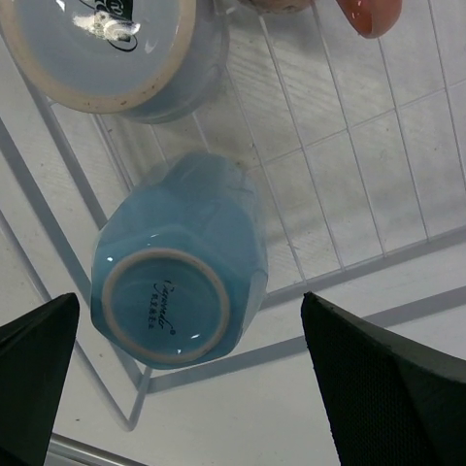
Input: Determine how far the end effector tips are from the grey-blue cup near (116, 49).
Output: Approximately 3.5 inches
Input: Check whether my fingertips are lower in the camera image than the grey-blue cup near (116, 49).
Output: Yes
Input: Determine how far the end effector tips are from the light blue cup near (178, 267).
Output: Approximately 0.7 inches
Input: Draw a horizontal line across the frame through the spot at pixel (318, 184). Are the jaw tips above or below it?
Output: Below
